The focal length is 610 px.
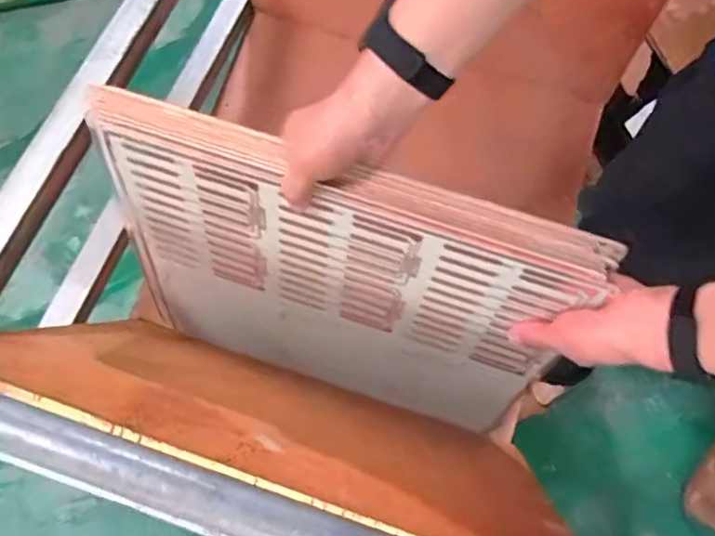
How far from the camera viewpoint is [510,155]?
1.001 metres

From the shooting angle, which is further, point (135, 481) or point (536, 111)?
point (536, 111)

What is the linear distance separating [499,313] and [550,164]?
1.607ft

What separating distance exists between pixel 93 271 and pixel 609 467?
0.961 m

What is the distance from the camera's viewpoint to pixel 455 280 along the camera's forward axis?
584mm

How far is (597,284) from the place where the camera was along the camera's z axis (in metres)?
0.524

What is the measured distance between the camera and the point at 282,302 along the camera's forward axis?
2.415 feet

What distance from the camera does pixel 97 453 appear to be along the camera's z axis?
0.283m

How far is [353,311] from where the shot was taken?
0.697 metres

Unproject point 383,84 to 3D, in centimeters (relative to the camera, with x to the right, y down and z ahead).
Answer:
(2.0, -14.1, 47.1)

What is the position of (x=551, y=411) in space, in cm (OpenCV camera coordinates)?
(37.6, 27.8, 117.9)

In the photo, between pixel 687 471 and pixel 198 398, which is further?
pixel 687 471

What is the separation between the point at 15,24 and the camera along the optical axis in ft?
5.060

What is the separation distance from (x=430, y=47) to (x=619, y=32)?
0.576 meters

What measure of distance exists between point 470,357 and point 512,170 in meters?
0.432

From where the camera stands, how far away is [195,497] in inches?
10.91

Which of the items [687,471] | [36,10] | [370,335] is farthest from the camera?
[36,10]

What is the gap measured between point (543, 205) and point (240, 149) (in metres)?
0.643

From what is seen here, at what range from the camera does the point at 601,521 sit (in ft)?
3.687

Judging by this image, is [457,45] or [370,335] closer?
[457,45]

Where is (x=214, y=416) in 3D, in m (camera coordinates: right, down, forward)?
(-0.138, 0.143, 0.575)

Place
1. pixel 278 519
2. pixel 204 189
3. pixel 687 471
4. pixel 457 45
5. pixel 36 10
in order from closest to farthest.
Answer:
pixel 278 519
pixel 457 45
pixel 204 189
pixel 687 471
pixel 36 10

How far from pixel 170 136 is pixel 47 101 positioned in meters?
1.139
